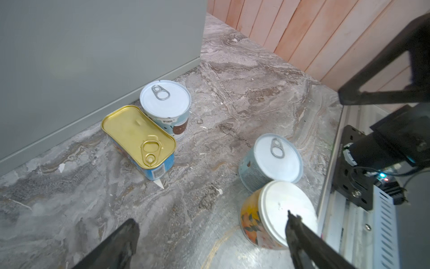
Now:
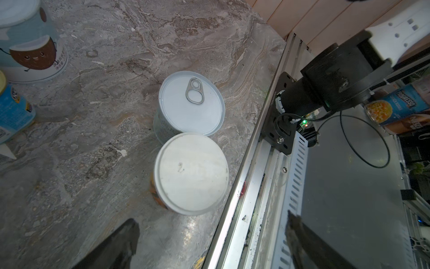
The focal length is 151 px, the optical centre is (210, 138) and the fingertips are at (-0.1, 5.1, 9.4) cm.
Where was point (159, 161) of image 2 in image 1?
[264, 200]
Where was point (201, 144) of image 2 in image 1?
[291, 190]
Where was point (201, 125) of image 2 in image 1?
[285, 174]
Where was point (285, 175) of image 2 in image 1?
[369, 233]
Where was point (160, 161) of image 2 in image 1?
[265, 200]
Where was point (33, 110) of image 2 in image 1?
[174, 159]
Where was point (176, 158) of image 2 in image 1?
[275, 199]
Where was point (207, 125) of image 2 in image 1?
[289, 175]
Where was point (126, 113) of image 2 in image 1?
[220, 162]
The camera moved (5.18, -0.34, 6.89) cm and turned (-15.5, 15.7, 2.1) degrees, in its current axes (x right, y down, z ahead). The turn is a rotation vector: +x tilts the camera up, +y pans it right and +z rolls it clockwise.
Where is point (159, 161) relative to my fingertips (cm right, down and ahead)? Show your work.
Match in image 1: (264, 200)
Lens distortion: small
Corrected for the turn = (264, 200) rotated by (15.5, -15.7, -2.1) degrees = (220, 153)
Parallax in x = 220 − 159 = 61 px
Pixels from centre = 220 − 210 = 10 px
Depth = (focal length × move right − pixels from centre × move ahead) ÷ parallax = (151 × 5.18 − 10 × 6.89) ÷ 61 = (782.18 − 68.9) ÷ 61 = 713.28 ÷ 61 = 11.7 cm
Right of the camera = (x − centre x) × depth ÷ focal length = (159 − 210) × 11.7 ÷ 151 = -4.0 cm
Down from the camera = (y − centre y) × depth ÷ focal length = (161 − 138) × 11.7 ÷ 151 = 1.8 cm
Offset = (right, down, depth) − fingertips = (-4.0, 1.8, 11.7) − (-0.1, 5.1, 9.4) = (-3.9, -3.3, 2.3) cm
Between the fingers? no
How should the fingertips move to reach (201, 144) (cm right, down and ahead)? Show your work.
Match in image 1: (291, 190)
Lens distortion: small
Corrected for the turn = (291, 190) rotated by (15.5, -15.7, -2.1) degrees = (242, 142)
Parallax in x = 242 − 201 = 41 px
Pixels from centre = 242 − 210 = 32 px
Depth = (focal length × move right − pixels from centre × move ahead) ÷ parallax = (151 × 5.18 − 32 × 6.89) ÷ 41 = (782.18 − 220.48) ÷ 41 = 561.7 ÷ 41 = 13.7 cm
Right of the camera = (x − centre x) × depth ÷ focal length = (201 − 210) × 13.7 ÷ 151 = -0.8 cm
Down from the camera = (y − centre y) × depth ÷ focal length = (144 − 138) × 13.7 ÷ 151 = 0.5 cm
Offset = (right, down, depth) − fingertips = (-0.8, 0.5, 13.7) − (-0.1, 5.1, 9.4) = (-0.7, -4.6, 4.3) cm
Between the fingers? no
